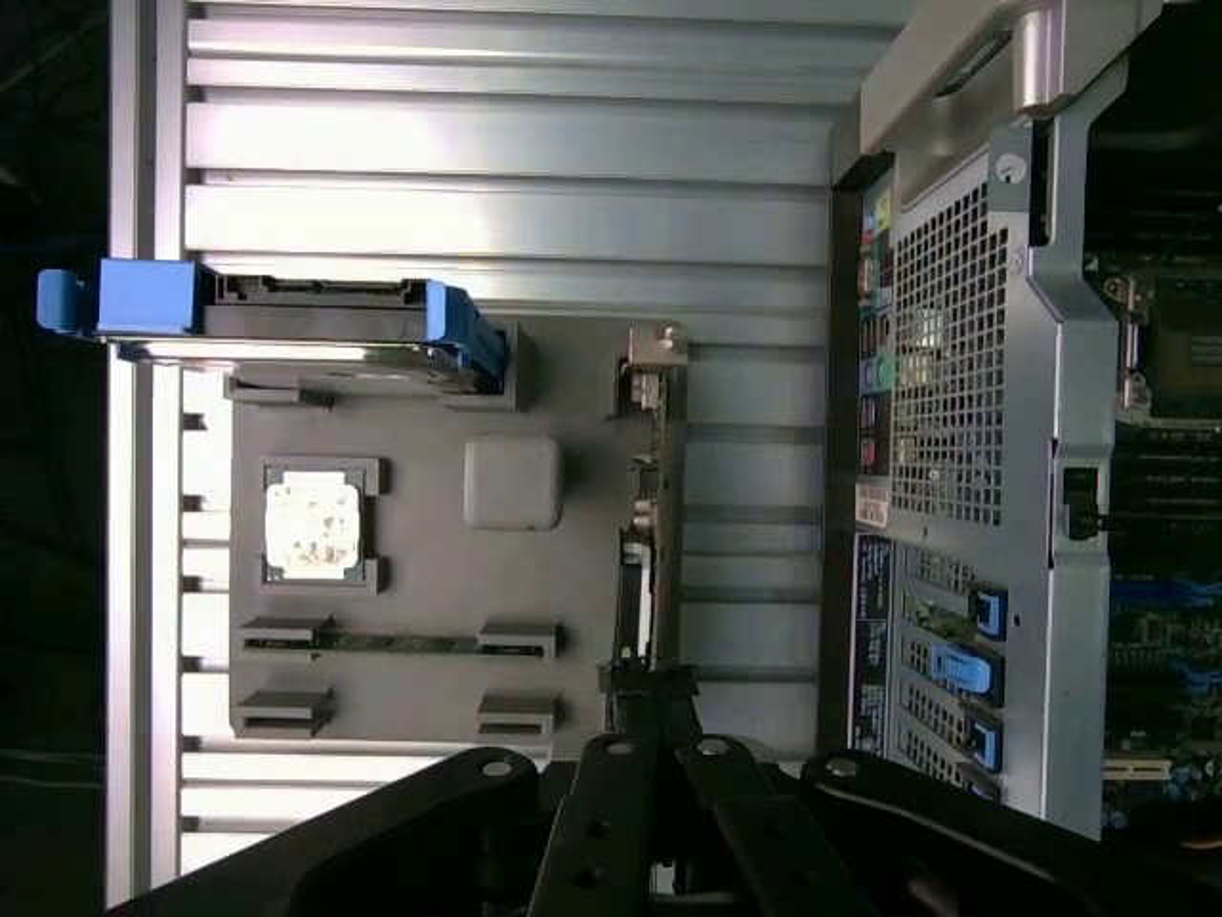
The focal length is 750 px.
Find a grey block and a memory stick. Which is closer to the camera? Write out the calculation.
Grey block: at (514, 478), depth ≈ 22.4 cm
Memory stick: at (390, 644), depth ≈ 34.8 cm
Comparison: 22.4 < 34.8
Closer to the camera: grey block
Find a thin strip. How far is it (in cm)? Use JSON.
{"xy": [644, 505], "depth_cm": 29.7}
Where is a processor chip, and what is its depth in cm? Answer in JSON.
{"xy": [316, 522], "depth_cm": 34.8}
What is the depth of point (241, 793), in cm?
37.6
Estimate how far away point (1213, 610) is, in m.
0.36
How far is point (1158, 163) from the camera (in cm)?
35.0
